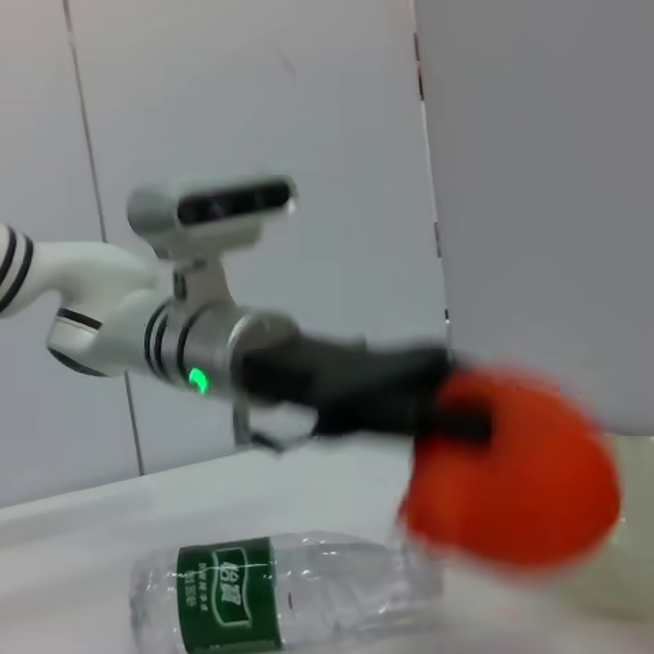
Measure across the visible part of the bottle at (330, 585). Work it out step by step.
Real span ≈ 18.0 cm
Edge pixels: (131, 611), (439, 572)
Span in pixels = √((439 - 131)² + (611 - 572)²) = 310 px
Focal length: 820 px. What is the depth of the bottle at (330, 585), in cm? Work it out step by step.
Depth = focal length × real span / span in pixels = 820 × 18.0 / 310 = 47.6 cm
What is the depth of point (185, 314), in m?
0.51
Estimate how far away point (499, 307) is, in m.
0.95
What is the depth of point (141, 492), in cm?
83.7
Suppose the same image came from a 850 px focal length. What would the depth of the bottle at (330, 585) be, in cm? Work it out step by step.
Depth = focal length × real span / span in pixels = 850 × 18.0 / 310 = 49.4 cm
